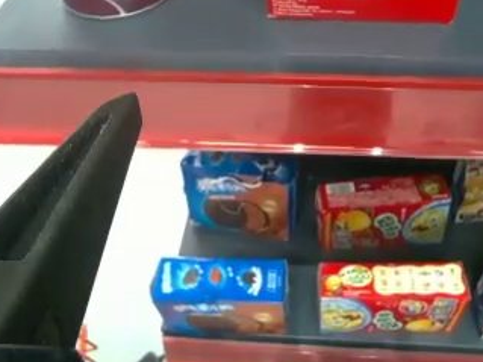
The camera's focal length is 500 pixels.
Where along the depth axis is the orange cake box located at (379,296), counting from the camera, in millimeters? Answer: 499
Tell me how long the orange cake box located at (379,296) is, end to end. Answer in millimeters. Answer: 150
